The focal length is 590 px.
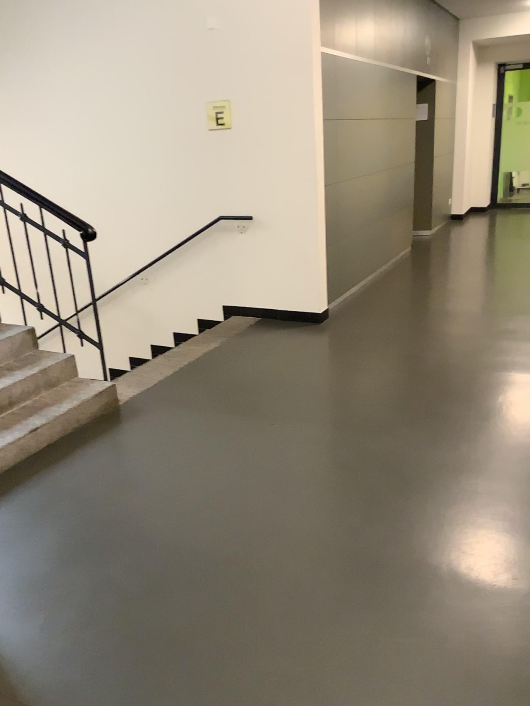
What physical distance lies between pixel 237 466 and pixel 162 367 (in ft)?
5.02

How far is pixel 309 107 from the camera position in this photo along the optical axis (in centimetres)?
438

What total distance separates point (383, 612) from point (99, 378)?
240 cm

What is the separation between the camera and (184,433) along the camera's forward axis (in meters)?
3.17

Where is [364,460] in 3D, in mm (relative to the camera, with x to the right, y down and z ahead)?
(482, 553, 2807)

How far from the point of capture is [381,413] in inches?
129

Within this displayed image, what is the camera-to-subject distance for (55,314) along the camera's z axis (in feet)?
11.9

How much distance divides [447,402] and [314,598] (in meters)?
1.70

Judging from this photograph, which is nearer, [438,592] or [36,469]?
[438,592]

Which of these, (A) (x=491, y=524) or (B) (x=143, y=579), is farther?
(A) (x=491, y=524)

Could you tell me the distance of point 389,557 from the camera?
2.14m

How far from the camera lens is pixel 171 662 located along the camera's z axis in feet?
5.76

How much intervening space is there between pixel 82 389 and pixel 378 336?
87.3 inches

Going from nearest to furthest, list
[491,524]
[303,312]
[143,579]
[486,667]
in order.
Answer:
[486,667] < [143,579] < [491,524] < [303,312]

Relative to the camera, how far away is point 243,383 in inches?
149

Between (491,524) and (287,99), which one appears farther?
(287,99)

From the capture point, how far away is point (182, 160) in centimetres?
498

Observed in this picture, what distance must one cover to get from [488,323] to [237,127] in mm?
2526

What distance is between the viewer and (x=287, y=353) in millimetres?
4273

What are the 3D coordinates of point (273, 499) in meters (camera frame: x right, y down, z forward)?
(0.04, 0.67, 2.54)

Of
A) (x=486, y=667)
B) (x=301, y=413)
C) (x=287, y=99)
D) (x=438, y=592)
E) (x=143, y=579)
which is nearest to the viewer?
(x=486, y=667)

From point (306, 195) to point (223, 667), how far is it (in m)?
3.65

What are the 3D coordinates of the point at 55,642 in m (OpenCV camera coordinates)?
(-0.66, 0.94, 1.85)
